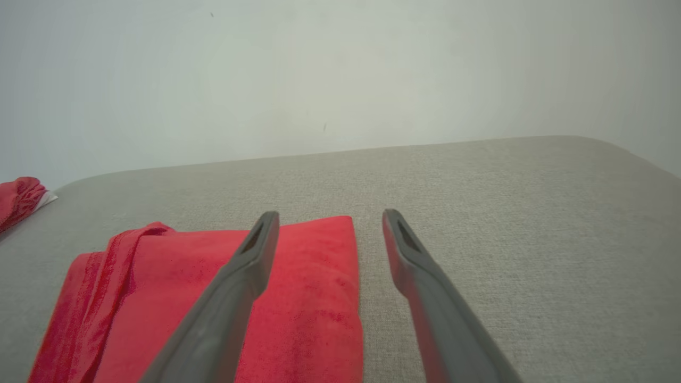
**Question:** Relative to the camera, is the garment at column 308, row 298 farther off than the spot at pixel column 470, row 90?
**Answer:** no

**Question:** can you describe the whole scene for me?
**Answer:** two grey gripper fingers reach in from the bottom over a red folded cloth lying on a plain grey surface. another bit of red fabric pokes in at the left edge, and there's a pale wall behind.

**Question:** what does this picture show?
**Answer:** a gripper's two fingers are held over a folded red cloth on a grey surface.

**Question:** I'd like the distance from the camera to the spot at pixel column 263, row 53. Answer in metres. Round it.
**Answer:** 0.52 m

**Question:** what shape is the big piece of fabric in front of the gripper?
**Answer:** roughly rectangular

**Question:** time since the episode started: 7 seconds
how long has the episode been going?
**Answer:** 7 seconds

